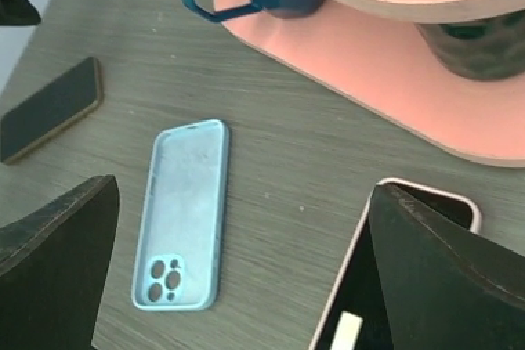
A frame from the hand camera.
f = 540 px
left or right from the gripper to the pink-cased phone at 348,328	Right
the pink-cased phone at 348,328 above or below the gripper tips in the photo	Below
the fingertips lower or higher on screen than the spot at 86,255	Higher
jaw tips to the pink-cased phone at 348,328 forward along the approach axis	4.7 cm
